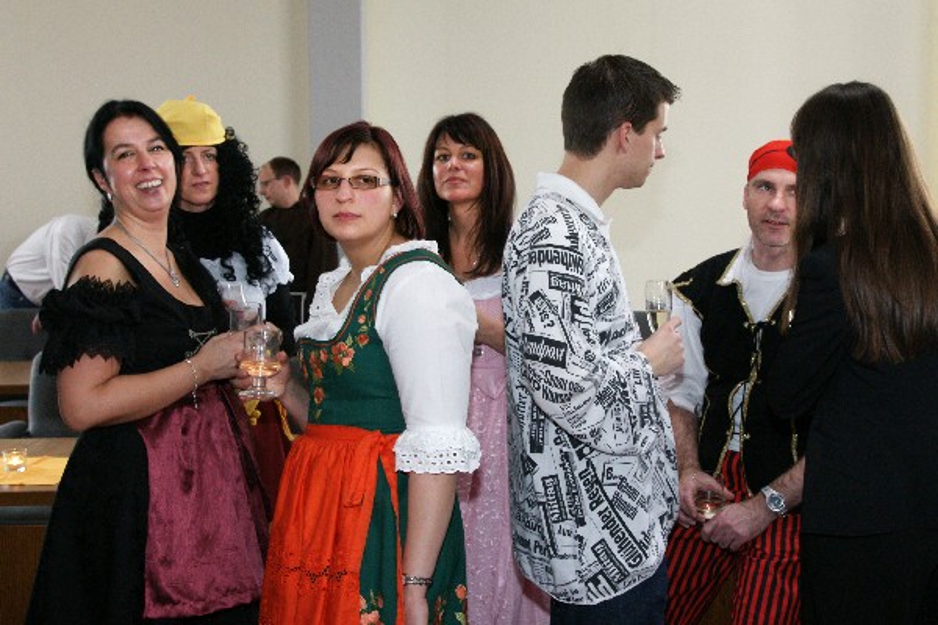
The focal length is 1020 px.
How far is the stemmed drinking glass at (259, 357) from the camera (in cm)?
188.0
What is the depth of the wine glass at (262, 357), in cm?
188.0
